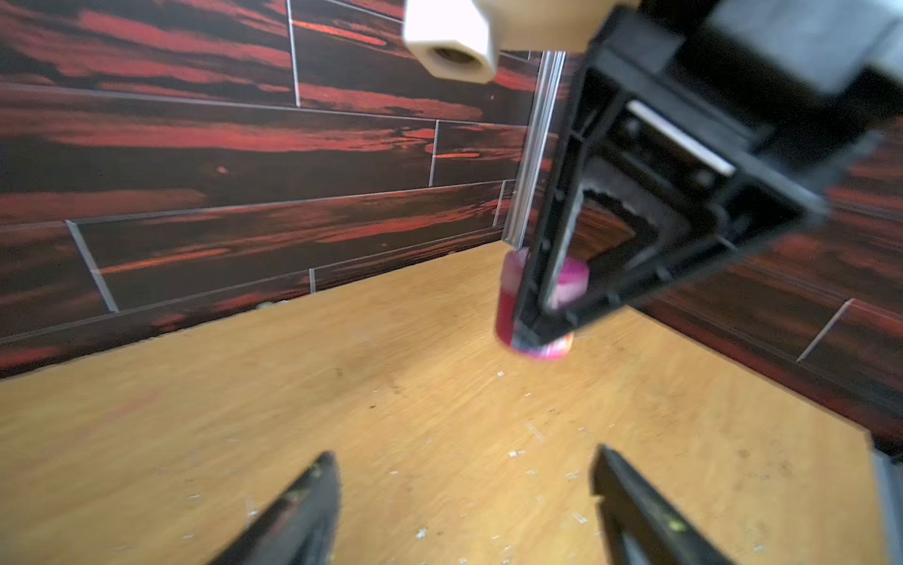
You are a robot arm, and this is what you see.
[request] In the wrist view, how should the gripper be shifted to sit in line with the small pink paint jar (centimetres)? No need to be exact. Format: JSON Positive means right and down.
[reply] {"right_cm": 4, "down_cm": -4}
[request] distance camera the small pink paint jar
[centimetres] No need to be exact. Format: JSON
[reply] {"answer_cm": 12}
